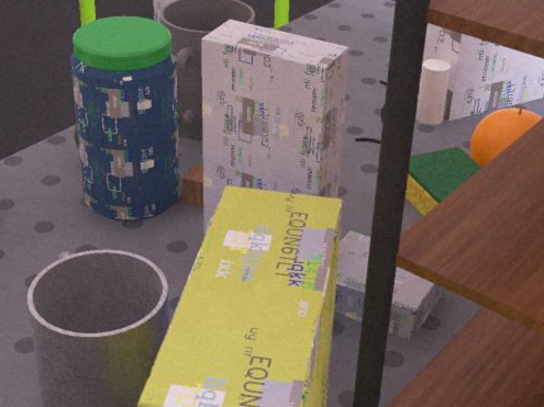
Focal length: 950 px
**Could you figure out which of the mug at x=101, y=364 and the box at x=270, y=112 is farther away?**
box

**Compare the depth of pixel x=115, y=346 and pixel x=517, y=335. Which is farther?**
pixel x=517, y=335

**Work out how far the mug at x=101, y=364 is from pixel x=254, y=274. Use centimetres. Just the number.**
15.9

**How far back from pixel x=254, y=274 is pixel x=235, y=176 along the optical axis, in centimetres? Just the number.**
26.6

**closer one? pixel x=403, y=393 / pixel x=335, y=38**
pixel x=403, y=393

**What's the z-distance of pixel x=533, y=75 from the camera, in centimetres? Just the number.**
97.7

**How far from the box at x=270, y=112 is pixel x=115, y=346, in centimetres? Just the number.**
20.5

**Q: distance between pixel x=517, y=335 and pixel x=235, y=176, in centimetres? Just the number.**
23.4

